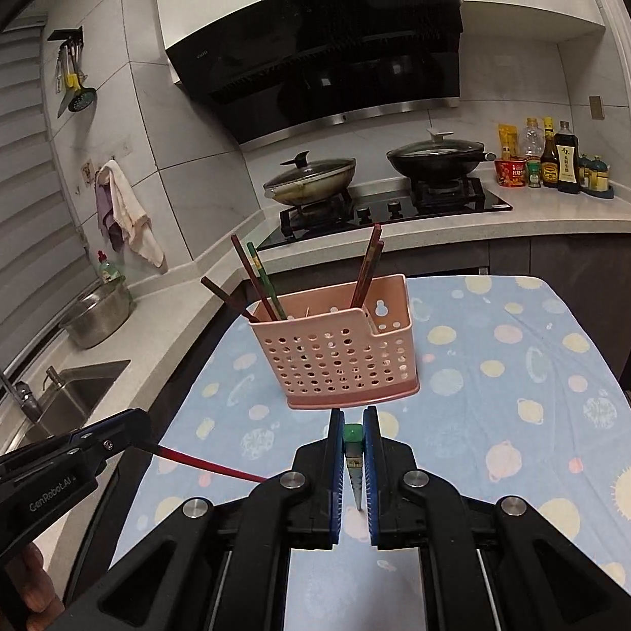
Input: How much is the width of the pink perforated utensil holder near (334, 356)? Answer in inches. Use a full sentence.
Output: The physical width of the pink perforated utensil holder near (334, 356) comes out to 7.0 inches.
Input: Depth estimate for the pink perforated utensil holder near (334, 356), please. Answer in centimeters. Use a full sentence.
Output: The estimated depth of the pink perforated utensil holder near (334, 356) from the camera is 37.0 centimeters.
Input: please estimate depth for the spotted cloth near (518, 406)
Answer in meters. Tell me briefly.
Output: The spotted cloth near (518, 406) sits 0.348 meters from the camera.
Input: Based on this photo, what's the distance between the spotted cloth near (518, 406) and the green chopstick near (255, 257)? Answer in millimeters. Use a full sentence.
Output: The distance of the spotted cloth near (518, 406) from the green chopstick near (255, 257) is about 380 millimeters.
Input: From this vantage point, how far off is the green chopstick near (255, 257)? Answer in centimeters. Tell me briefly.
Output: The green chopstick near (255, 257) sits 37.8 centimeters from the camera.
